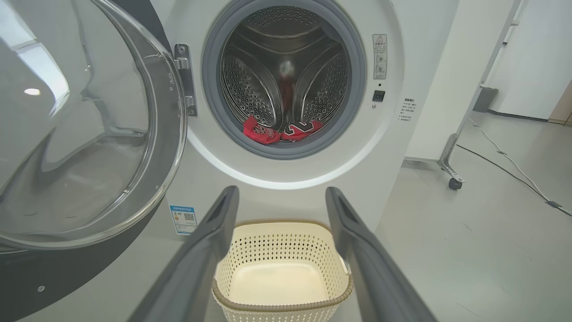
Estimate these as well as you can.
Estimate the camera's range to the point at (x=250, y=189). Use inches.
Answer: 21.4 inches
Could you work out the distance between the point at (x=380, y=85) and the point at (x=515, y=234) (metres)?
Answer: 0.918 metres
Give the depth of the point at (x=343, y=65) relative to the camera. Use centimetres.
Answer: 45.6 centimetres
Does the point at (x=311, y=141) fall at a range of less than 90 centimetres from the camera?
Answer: yes
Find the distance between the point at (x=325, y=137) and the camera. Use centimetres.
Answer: 48.3 centimetres
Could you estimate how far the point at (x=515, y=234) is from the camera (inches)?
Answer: 32.2 inches
